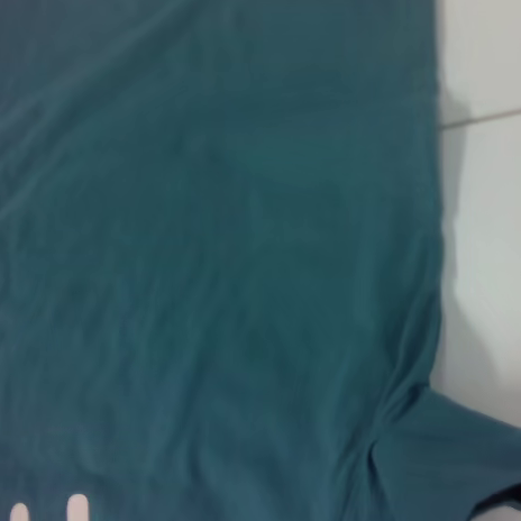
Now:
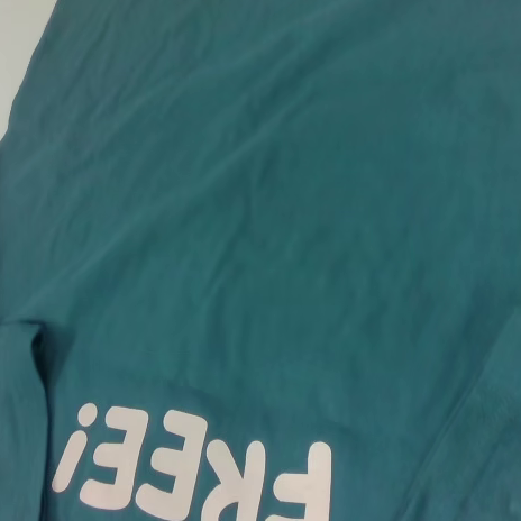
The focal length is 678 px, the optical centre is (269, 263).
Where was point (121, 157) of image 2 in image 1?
out of view
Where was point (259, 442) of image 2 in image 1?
[22, 504]
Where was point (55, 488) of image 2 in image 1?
out of view
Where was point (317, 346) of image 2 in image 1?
[74, 401]
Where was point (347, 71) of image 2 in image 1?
[95, 135]
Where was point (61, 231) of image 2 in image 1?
out of view
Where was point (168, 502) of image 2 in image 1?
out of view
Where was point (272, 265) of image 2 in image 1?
[31, 327]
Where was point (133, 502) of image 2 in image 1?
out of view
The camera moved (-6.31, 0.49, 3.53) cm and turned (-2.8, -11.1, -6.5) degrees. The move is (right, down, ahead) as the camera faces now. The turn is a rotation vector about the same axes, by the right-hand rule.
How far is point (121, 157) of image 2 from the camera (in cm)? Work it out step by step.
In image 1: out of view, so can't triangulate
Depth ≈ 48.4 cm
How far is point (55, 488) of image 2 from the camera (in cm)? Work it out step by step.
In image 1: out of view, so can't triangulate
Depth ≈ 38.9 cm
